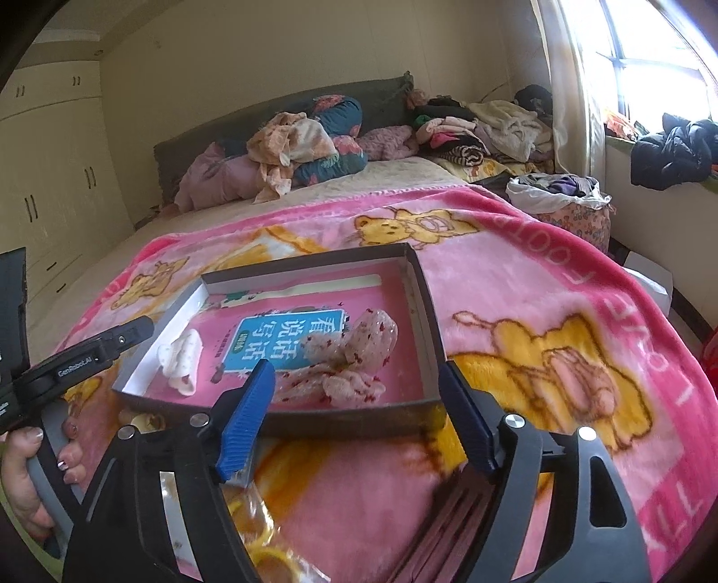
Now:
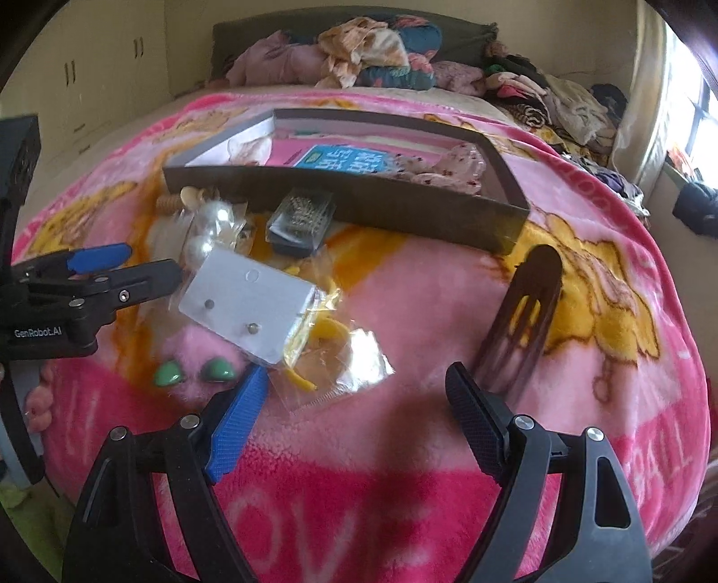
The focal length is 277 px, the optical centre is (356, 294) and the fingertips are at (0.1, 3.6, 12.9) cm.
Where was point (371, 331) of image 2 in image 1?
[307, 555]
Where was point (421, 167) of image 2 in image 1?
[333, 351]
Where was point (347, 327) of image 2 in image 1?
[285, 557]
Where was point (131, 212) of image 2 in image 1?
[103, 420]
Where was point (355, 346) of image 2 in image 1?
[295, 570]
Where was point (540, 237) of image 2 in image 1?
[486, 373]
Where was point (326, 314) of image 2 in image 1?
[265, 550]
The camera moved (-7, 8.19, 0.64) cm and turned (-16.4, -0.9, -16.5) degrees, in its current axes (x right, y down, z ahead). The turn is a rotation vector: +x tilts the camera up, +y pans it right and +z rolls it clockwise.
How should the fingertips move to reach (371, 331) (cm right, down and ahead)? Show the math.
Match in image 1: (307, 555)
Lens distortion: too large to triangulate
Depth by eye ≈ 13.0 cm
Right of the camera = (x - centre x) × depth / focal length = (371 - 356) × 13.0 / 277 = 0.7 cm
Down from the camera = (y - centre y) × depth / focal length = (331 - 294) × 13.0 / 277 = 1.7 cm
Offset = (right, down, depth) - fingertips = (0.7, 1.7, 13.0) - (0.1, 3.6, 12.9) = (0.6, -1.9, 0.1) cm
Would the fingertips close on that exact spot? no
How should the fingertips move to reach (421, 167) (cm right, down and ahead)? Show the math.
Match in image 1: (333, 351)
Lens distortion: too large to triangulate
Depth by eye ≈ 20.2 cm
Right of the camera ≈ 5.3 cm
Down from the camera ≈ -10.3 cm
Offset = (right, down, depth) - fingertips = (5.3, -10.3, 20.2) - (0.1, 3.6, 12.9) = (5.2, -13.9, 7.3) cm
Would the fingertips close on that exact spot? no
